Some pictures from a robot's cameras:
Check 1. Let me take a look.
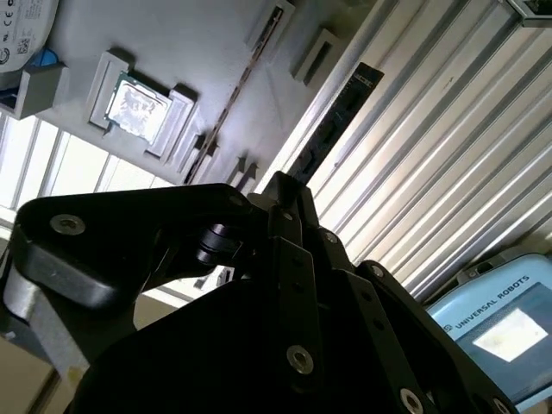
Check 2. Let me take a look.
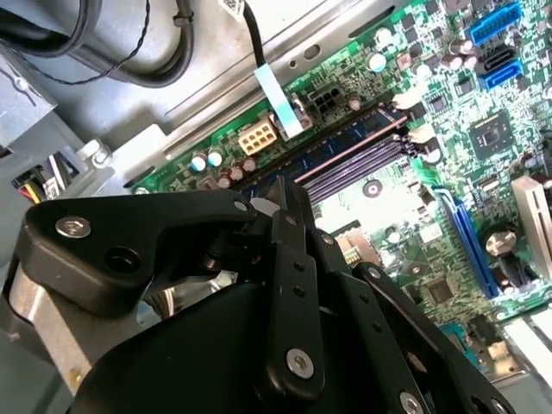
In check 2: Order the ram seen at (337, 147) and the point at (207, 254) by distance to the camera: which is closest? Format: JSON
{"result": "point at (207, 254)"}
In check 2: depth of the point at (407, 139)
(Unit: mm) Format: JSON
{"result_mm": 177}
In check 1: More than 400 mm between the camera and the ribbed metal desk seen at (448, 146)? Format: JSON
{"result": false}
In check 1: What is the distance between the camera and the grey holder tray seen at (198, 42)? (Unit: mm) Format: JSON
{"result_mm": 227}
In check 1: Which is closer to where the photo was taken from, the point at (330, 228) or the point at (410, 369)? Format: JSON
{"result": "point at (410, 369)"}
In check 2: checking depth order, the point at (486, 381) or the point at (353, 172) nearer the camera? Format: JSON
{"result": "point at (486, 381)"}
